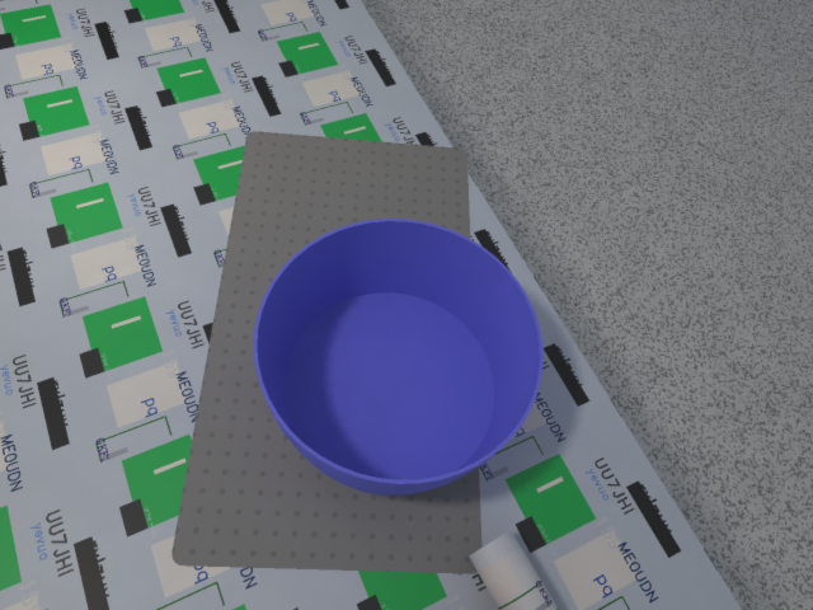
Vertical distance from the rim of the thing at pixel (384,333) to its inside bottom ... 108 mm
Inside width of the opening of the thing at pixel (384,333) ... 232 mm
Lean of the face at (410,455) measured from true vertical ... 90°
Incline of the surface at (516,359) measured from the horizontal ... 82°
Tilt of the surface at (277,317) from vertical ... 7°
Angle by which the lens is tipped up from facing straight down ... 29°
